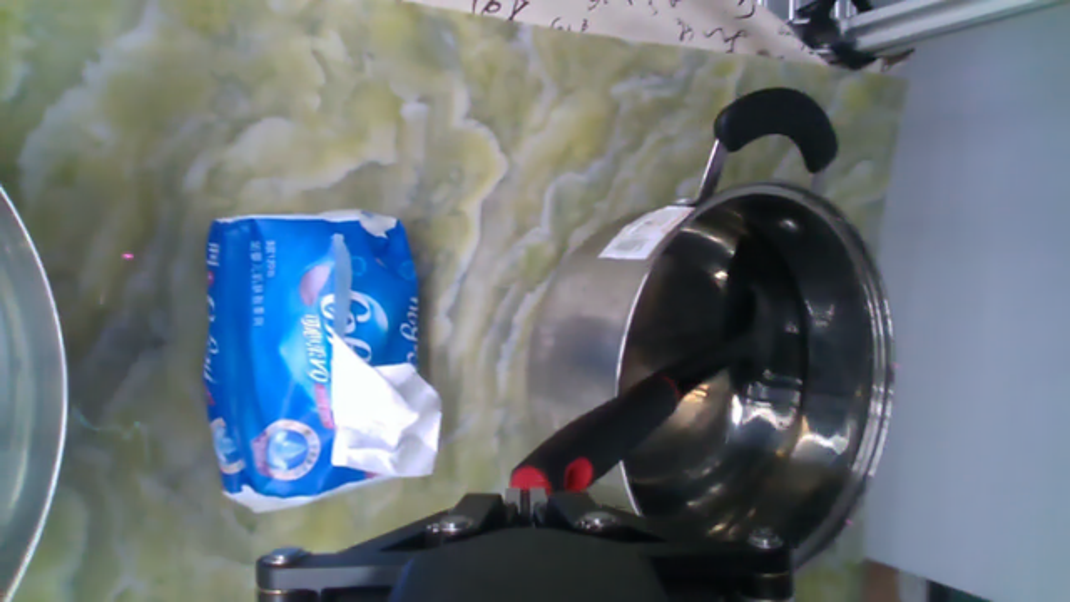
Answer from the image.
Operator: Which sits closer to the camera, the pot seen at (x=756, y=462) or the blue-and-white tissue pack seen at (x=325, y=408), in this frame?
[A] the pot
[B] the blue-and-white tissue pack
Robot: B
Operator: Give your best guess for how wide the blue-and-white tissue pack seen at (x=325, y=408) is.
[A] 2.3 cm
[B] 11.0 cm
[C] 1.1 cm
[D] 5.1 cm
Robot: B
